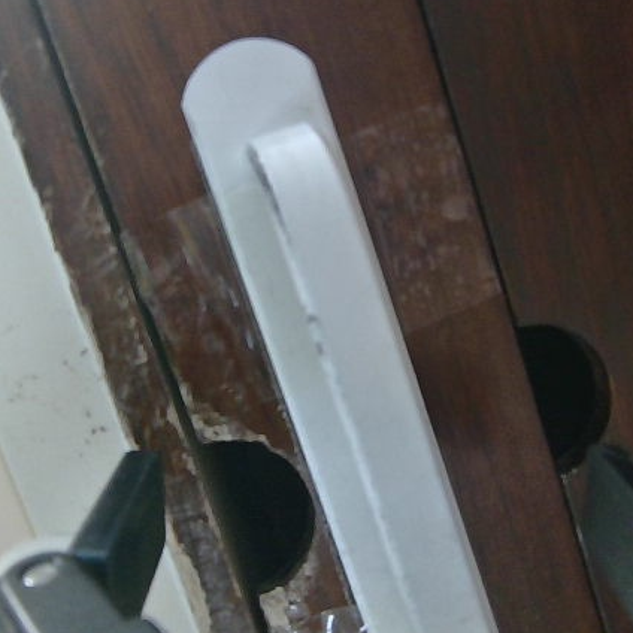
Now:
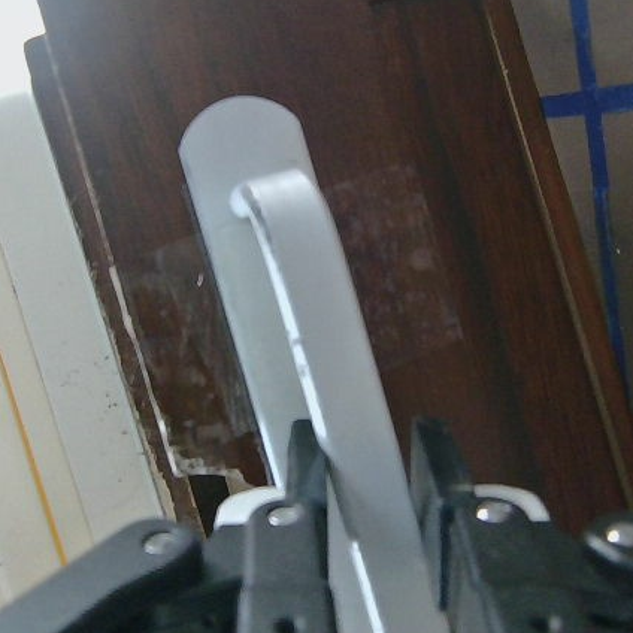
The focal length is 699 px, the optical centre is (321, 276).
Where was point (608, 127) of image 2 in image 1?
out of view
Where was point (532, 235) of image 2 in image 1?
out of view
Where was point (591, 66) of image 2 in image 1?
out of view
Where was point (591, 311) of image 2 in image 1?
out of view
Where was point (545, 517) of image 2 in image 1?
on the gripper
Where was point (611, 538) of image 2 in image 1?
on the gripper
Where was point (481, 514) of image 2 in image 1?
on the gripper
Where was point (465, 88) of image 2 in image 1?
out of view
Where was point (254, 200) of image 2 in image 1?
moved
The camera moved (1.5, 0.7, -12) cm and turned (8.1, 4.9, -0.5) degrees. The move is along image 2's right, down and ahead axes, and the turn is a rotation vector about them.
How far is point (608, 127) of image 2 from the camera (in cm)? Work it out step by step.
Same point in image 1: out of view, so can't triangulate
Depth ≈ 27.8 cm
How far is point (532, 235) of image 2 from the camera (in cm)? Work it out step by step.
Same point in image 1: out of view, so can't triangulate
Depth ≈ 30.8 cm
